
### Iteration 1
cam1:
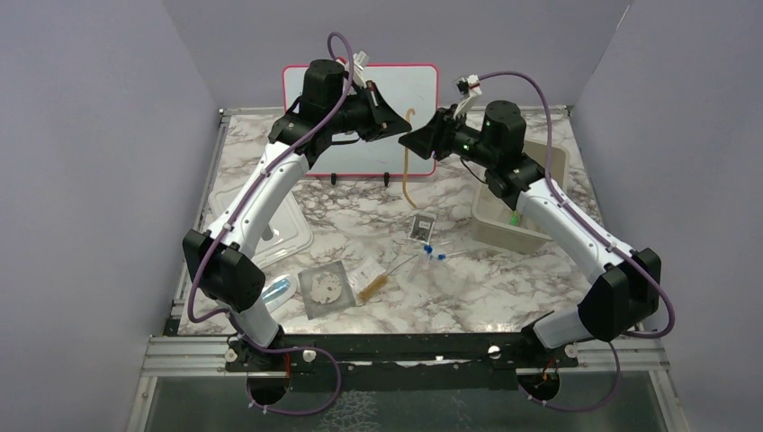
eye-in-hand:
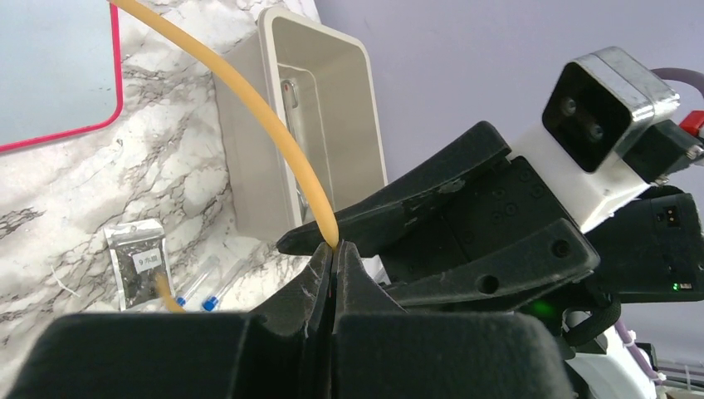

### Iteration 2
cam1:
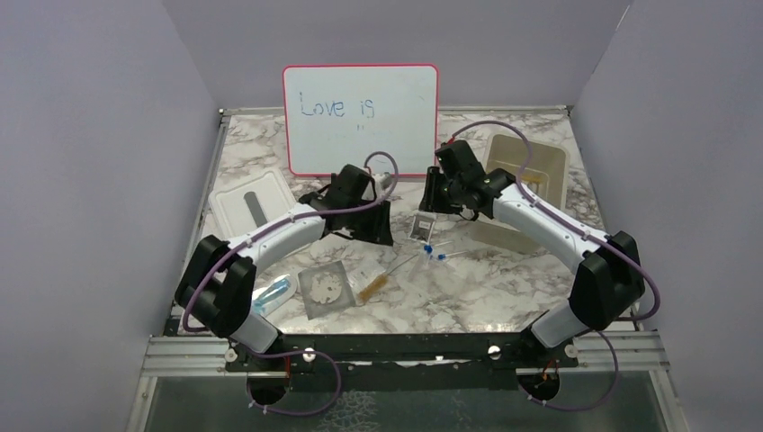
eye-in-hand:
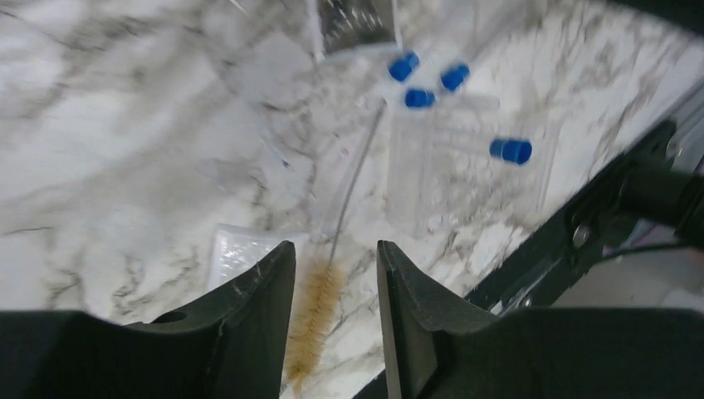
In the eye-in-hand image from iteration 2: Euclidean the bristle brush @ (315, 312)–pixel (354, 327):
4 centimeters.
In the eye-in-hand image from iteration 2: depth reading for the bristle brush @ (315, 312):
26 centimeters.
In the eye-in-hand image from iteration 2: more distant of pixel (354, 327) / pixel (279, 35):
Pixel (354, 327).
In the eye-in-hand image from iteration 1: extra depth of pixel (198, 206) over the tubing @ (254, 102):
33 centimeters.
